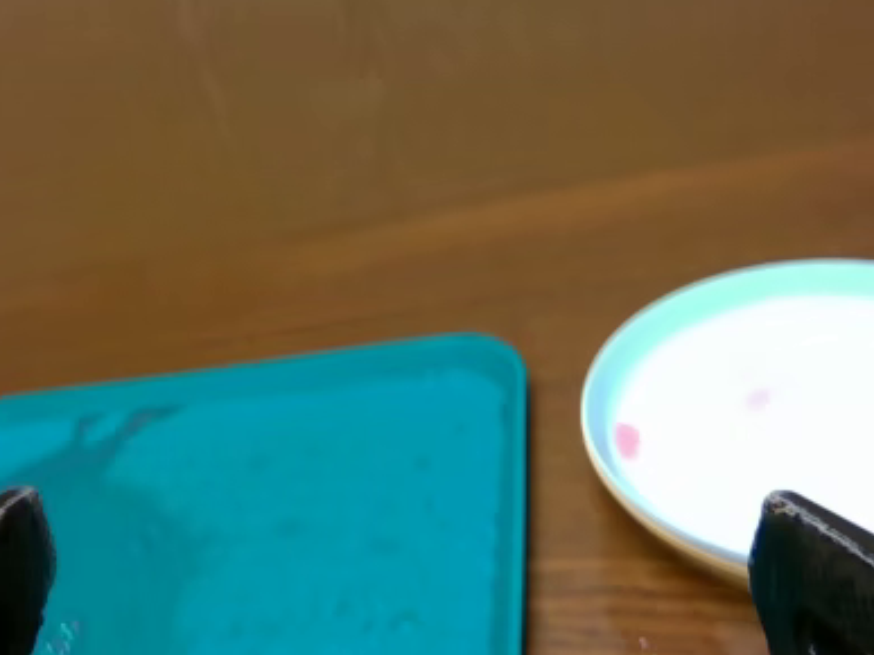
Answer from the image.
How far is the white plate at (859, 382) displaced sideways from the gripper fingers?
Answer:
20.1 cm right
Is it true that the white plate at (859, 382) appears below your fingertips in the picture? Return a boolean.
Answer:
false
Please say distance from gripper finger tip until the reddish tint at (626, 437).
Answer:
around 26.2 cm
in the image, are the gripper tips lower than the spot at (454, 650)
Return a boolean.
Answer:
false
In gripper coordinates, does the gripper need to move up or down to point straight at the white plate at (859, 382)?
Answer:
down
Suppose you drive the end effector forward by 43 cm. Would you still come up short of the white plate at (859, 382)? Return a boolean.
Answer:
false
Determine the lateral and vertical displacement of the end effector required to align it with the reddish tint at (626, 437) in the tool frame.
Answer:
10.2 cm right, 13.7 cm down
